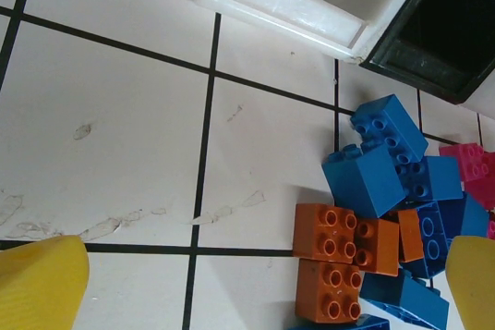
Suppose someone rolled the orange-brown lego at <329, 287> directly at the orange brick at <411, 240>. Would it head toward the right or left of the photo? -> right
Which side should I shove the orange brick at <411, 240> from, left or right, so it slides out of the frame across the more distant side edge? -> right
